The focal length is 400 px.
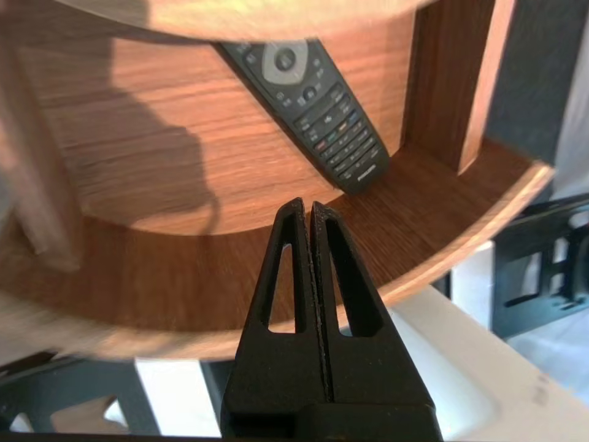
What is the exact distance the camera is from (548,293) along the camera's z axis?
18.69 inches

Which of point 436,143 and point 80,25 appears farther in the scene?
point 436,143

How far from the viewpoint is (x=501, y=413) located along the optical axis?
0.751 feet

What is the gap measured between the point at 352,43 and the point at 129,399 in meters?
0.330

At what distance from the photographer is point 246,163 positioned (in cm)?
28.9

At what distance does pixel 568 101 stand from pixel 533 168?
1.438 feet

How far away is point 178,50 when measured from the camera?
0.775 feet

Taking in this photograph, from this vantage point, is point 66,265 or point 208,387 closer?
point 66,265

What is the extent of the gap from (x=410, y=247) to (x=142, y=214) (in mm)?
187

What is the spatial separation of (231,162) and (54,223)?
0.122 m

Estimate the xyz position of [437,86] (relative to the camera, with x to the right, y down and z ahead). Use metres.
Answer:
(0.097, -0.092, 0.278)

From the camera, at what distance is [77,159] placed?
24.6 cm

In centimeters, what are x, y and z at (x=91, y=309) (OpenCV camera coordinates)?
(-10.5, 4.6, 20.2)

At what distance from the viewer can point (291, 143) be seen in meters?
0.293

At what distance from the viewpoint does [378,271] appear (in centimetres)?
27.0

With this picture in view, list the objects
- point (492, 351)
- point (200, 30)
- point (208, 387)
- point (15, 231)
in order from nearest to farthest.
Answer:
1. point (200, 30)
2. point (15, 231)
3. point (492, 351)
4. point (208, 387)

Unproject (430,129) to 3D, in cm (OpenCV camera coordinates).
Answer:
(9.9, -6.7, 29.7)

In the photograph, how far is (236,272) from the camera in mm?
278

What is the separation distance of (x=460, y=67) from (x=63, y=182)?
253mm

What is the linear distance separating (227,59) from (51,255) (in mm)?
153

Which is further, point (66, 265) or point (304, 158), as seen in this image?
point (304, 158)

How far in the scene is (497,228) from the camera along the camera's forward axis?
0.257m

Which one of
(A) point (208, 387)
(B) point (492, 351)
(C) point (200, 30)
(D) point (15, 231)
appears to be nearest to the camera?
(C) point (200, 30)
